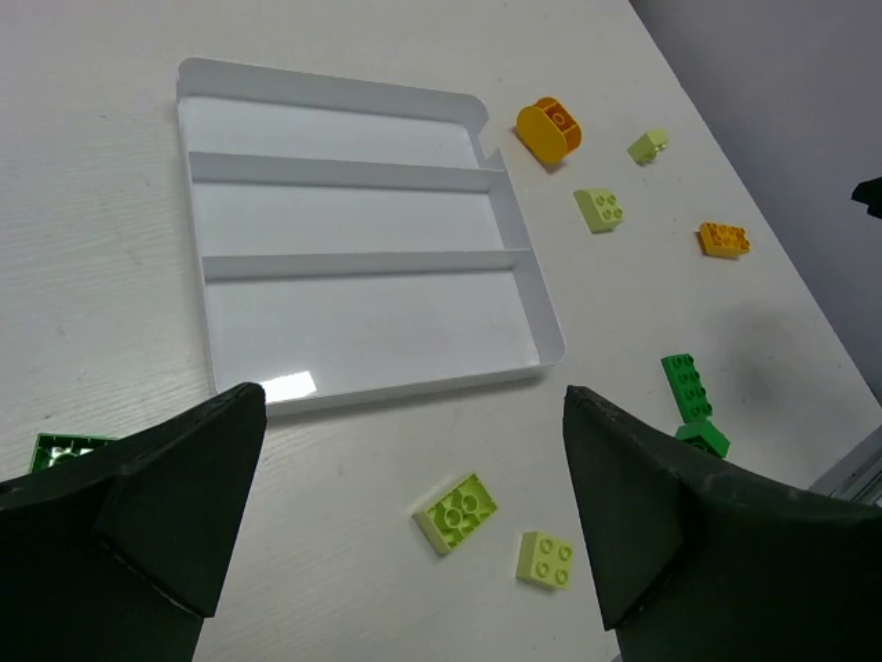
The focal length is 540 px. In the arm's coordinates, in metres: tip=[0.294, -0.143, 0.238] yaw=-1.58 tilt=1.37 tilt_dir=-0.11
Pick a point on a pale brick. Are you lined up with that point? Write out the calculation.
Pale brick: pixel (547, 559)
Going straight down, the gripper lands at: (272, 511)
Offset right in the image: about 0.189 m
Offset up in the image: about -0.023 m
Image right, in the arm's axes = (cos(yaw), sin(yaw)) = (cos(-1.58), sin(-1.58)) = (-0.009, -1.000)
Image up, in the arm's axes = (-sin(yaw), cos(yaw)) = (1.000, -0.009)
Move = offset right * image right + offset up * image up = 0.189 * (-0.009, -1.000) + (-0.023) * (1.000, -0.009) = (-0.025, -0.189) m
Goal = tip + move = (0.294, -0.143) + (-0.025, -0.189) = (0.269, -0.332) m
Distance to move = sqrt((-0.025)^2 + (-0.189)^2) = 0.191 m
Lined up (within 0.02 m)? 0.191 >= 0.02, so no
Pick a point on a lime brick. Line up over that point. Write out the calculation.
Lime brick: pixel (456, 512)
Going straight down, the gripper lands at: (272, 511)
Offset right in the image: about 0.117 m
Offset up in the image: about 0.004 m
Image right, in the arm's axes = (cos(yaw), sin(yaw)) = (cos(-1.58), sin(-1.58)) = (-0.009, -1.000)
Image up, in the arm's axes = (-sin(yaw), cos(yaw)) = (1.000, -0.009)
Move = offset right * image right + offset up * image up = 0.117 * (-0.009, -1.000) + 0.004 * (1.000, -0.009) = (0.003, -0.117) m
Goal = tip + move = (0.294, -0.143) + (0.003, -0.117) = (0.297, -0.260) m
Distance to move = sqrt(0.003^2 + (-0.117)^2) = 0.117 m
Lined up already (within 0.02 m)? 0.117 >= 0.02, so no
